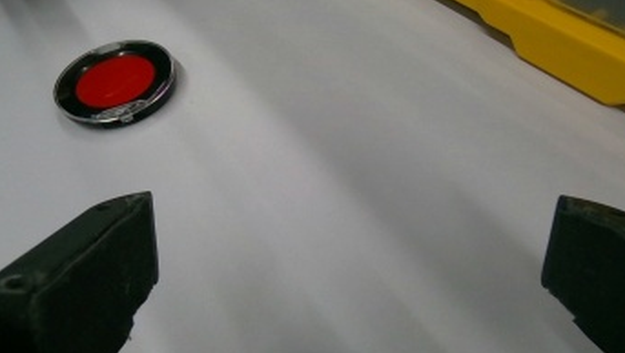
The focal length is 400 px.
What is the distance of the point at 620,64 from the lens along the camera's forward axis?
17.2cm

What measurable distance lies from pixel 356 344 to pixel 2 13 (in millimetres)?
313

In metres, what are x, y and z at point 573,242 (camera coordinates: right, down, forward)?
(0.055, 0.014, 0.083)

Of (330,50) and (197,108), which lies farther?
(330,50)

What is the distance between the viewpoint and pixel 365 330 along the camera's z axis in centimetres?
13.4

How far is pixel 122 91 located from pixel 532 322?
20.5cm

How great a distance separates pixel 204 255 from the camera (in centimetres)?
15.3

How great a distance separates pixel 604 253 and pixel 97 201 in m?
0.176

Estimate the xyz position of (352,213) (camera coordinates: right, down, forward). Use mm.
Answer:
(16, 15, 160)

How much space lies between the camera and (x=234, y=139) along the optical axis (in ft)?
0.612

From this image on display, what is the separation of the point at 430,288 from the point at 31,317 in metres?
0.120

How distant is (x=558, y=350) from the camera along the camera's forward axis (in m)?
0.126

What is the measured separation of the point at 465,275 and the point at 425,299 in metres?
0.018

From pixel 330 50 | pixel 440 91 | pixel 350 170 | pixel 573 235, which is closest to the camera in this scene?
pixel 573 235

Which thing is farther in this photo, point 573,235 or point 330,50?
point 330,50

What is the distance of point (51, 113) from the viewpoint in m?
0.205

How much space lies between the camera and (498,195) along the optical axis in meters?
0.161

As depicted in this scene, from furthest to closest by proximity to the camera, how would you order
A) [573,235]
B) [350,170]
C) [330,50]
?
1. [330,50]
2. [350,170]
3. [573,235]

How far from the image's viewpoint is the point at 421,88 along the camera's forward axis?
19.9 centimetres

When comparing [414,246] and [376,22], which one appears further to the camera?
[376,22]

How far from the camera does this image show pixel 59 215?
16.7 cm

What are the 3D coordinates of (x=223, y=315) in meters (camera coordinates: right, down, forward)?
(-0.031, 0.049, 0.139)

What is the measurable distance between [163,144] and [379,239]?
0.110 meters
